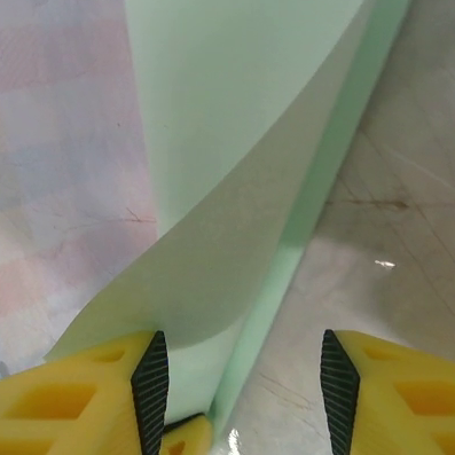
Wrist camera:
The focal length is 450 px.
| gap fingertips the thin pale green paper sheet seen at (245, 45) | 0.07 m |
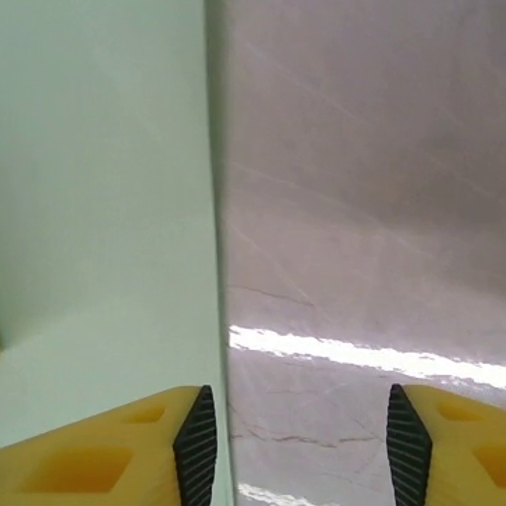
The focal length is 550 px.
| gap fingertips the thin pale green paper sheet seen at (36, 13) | 0.12 m |
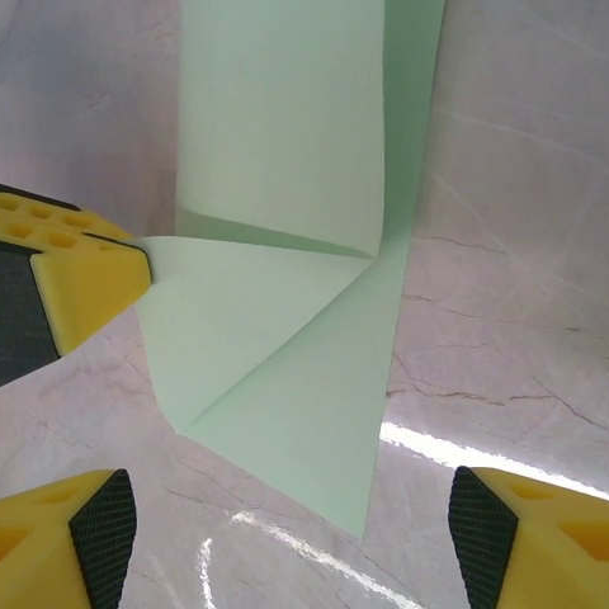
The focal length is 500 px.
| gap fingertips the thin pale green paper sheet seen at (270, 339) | 0.08 m |
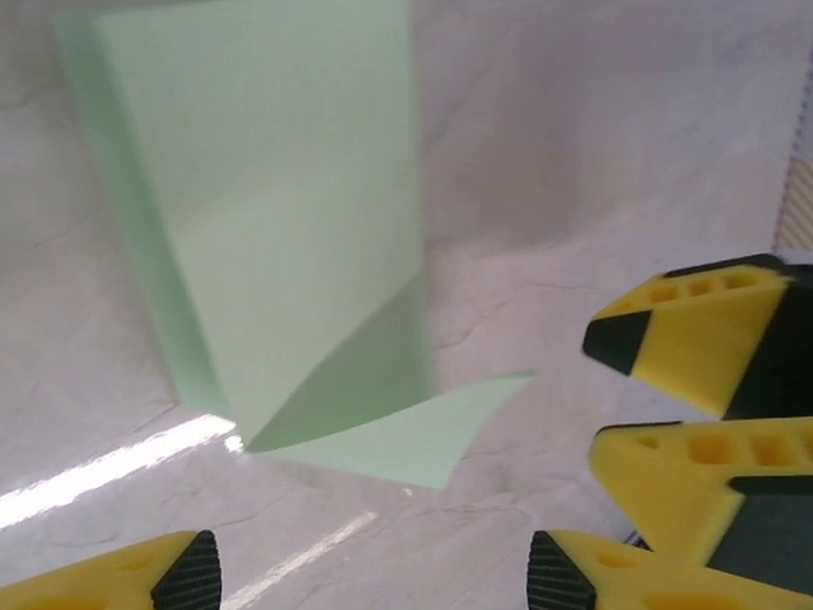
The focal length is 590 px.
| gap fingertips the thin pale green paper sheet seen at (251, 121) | 0.11 m |
